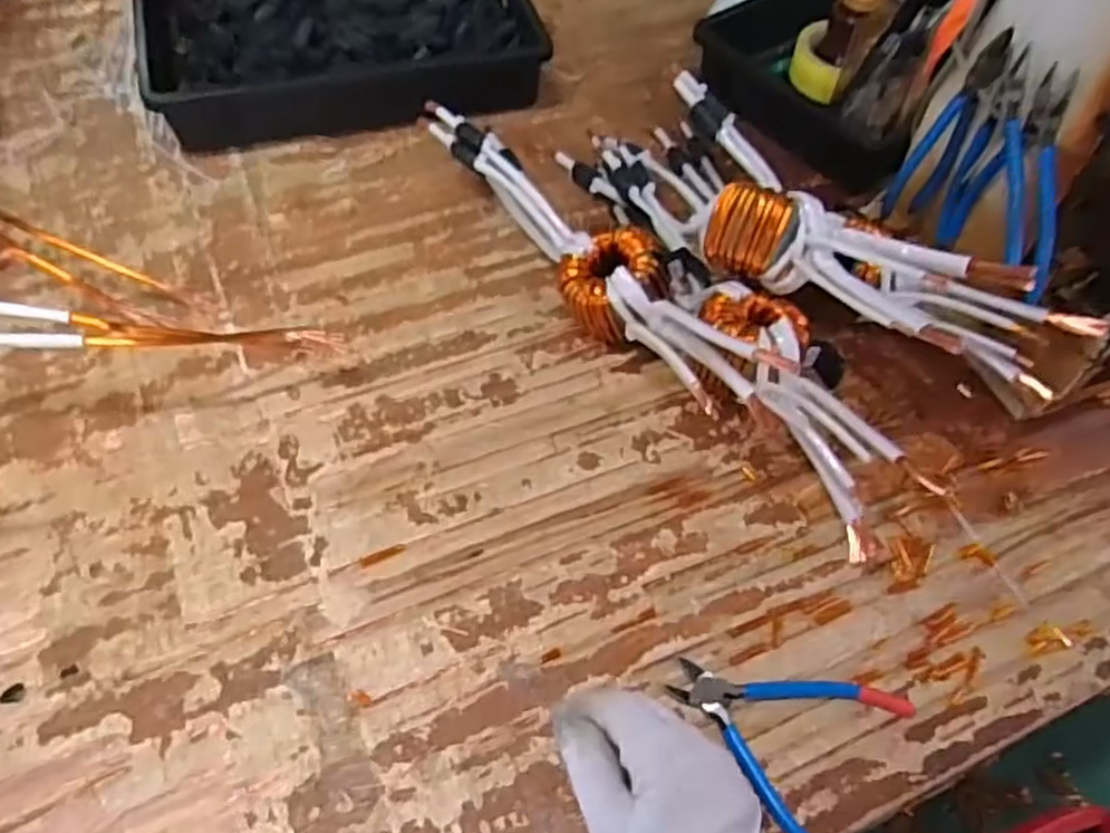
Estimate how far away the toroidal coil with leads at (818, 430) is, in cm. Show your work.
Edge pixels: (705, 291), (869, 559)
Physical size ≈ 22.8 cm
Size in pixels = √((869 - 705)² + (559 - 291)²) = 314 px
Focal length ≈ 780 px
Distance from the camera = focal length · physical size / size in pixels = 780 · 22.8 / 314 = 56.6 cm
